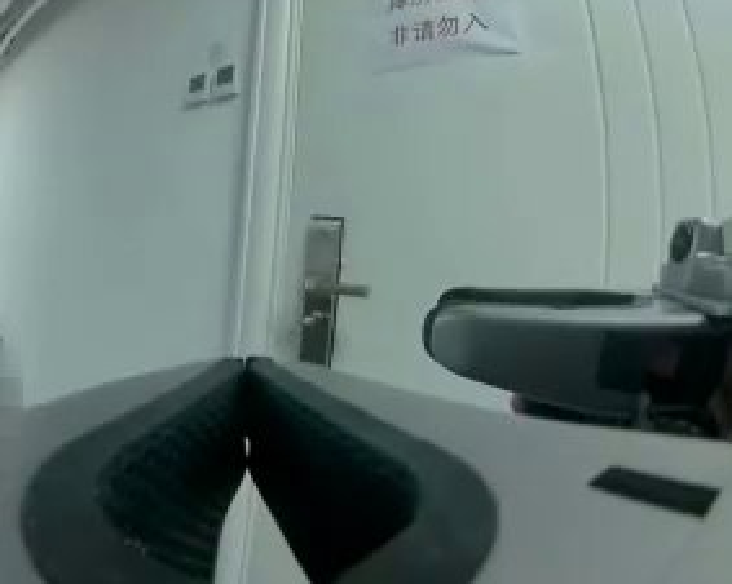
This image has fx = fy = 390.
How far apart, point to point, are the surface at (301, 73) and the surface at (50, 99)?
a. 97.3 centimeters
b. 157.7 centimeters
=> b. 157.7 centimeters
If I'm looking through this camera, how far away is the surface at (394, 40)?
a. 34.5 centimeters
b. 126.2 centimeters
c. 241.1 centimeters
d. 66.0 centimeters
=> d. 66.0 centimeters
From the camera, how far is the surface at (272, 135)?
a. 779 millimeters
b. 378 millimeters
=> a. 779 millimeters
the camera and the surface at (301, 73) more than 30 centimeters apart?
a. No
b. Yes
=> b. Yes
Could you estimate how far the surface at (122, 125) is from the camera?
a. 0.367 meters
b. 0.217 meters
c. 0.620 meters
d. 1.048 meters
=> d. 1.048 meters
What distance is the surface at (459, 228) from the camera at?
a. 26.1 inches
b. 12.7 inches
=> a. 26.1 inches
